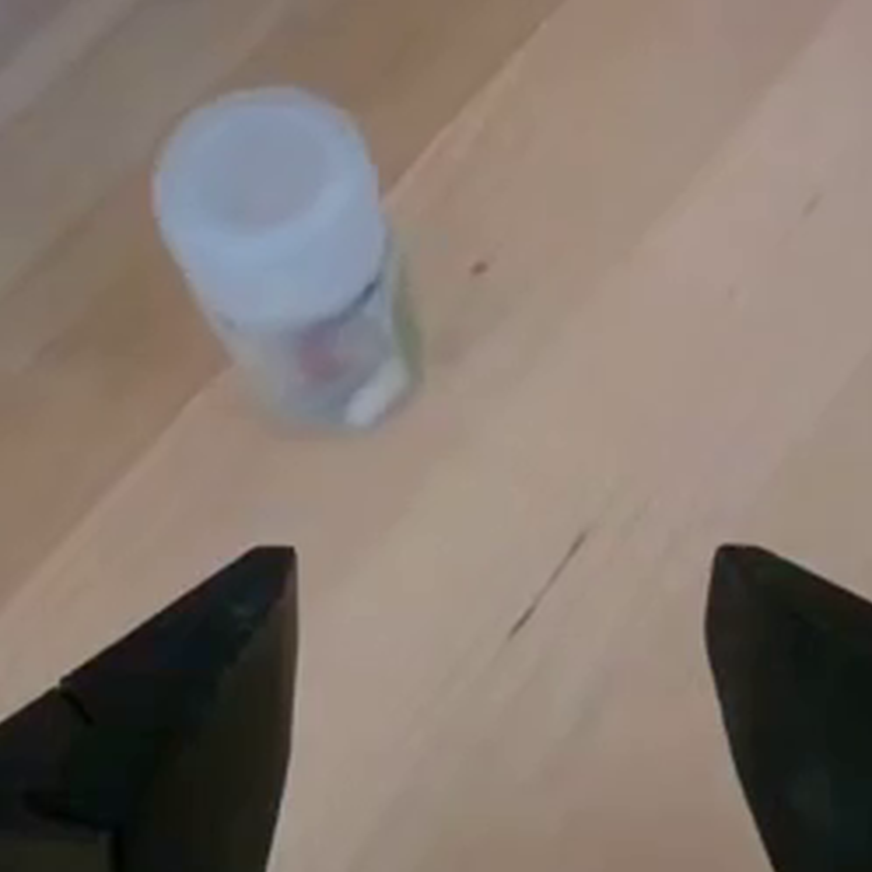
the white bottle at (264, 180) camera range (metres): 0.17
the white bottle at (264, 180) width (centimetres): 3
